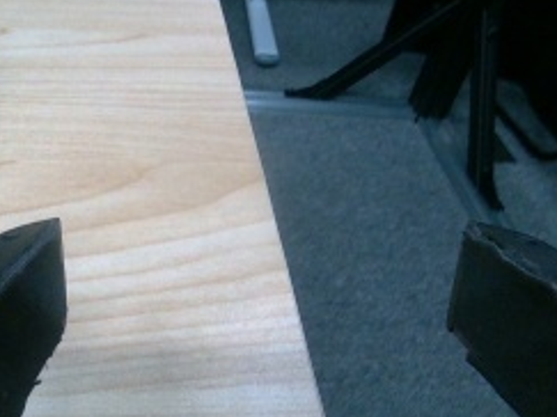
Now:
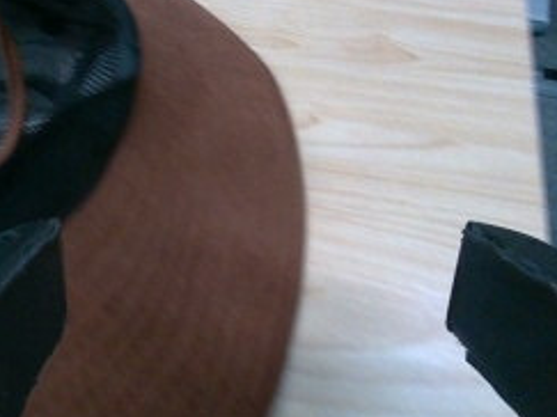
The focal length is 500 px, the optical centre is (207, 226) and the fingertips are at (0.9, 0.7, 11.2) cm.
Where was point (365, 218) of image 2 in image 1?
[61, 98]
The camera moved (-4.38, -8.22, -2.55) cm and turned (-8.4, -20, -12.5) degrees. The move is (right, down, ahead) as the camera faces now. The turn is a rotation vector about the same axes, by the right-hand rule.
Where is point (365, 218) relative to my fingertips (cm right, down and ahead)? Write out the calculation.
Match in image 1: (61, 98)
Lens distortion: small
With the camera's turn undone = (61, 98) rotated by (8.4, 20, 12.5) degrees = (275, 11)
Shift in y = 11 - 218 = -207 px
Pixels from centre = 11 - 226 = -215 px
Depth = (focal length * move down - pixels from centre * move ahead) / shift = (500 * (-8.22) - (-215) * (-2.55)) / (-207) = (-4110 - 548.25) / (-207) = -4658.25 / (-207) = 22.5 cm
Right of the camera = (x - centre x) * depth / focal length = (365 - 207) * 22.5 / 500 = 7.1 cm
Down from the camera = (y - centre y) * depth / focal length = (218 - 226) * 22.5 / 500 = -0.4 cm
Offset = (right, down, depth) - fingertips = (7.1, -0.4, 22.5) - (0.9, 0.7, 11.2) = (6.2, -1.1, 11.3) cm
Between the fingers? no
